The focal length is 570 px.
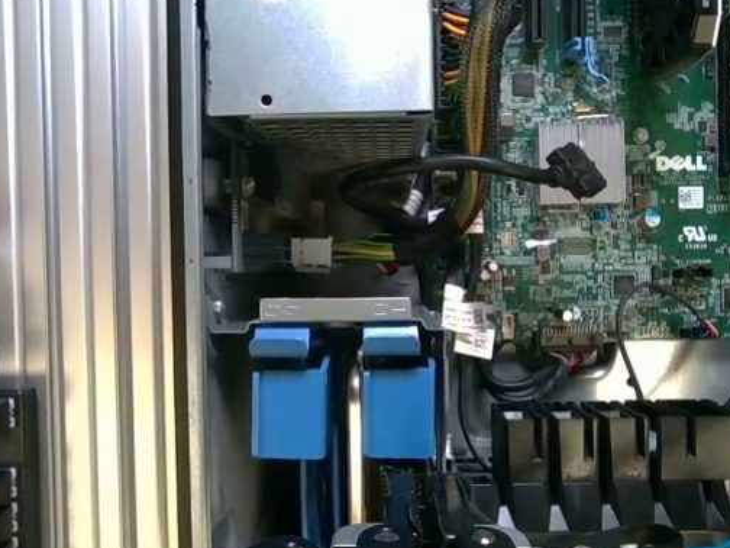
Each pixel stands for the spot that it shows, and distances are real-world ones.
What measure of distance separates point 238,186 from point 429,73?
0.227 feet

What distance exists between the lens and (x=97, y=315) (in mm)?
334

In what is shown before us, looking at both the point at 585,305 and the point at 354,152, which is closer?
the point at 354,152

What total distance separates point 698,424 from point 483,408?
0.11m

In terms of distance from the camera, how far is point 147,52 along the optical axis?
33.2 cm

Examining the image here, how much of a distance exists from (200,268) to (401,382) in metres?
0.07

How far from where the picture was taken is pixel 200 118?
0.513 ft

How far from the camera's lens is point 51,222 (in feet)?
1.10

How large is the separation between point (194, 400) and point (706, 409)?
0.21 meters

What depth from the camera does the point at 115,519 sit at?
1.098 feet

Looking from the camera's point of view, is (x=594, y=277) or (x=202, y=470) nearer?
(x=202, y=470)

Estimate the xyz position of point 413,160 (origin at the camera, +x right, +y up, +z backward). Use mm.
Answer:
(19, 44, -218)

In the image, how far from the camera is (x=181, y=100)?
0.15m

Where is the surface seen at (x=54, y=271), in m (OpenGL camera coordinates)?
(-0.182, 0.001, -0.335)

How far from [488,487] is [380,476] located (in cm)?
7.6

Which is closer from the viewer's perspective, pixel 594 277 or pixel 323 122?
pixel 323 122

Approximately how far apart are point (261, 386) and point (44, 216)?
24.0 cm

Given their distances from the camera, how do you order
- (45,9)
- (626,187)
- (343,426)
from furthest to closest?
(45,9)
(626,187)
(343,426)

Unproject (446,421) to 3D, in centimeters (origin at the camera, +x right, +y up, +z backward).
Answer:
(2.5, -4.4, -17.0)

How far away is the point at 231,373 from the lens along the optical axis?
0.584 feet

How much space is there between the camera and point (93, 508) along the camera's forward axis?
1.099ft

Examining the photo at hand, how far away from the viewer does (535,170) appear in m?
0.21

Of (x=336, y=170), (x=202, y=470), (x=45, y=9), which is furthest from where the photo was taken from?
(x=45, y=9)
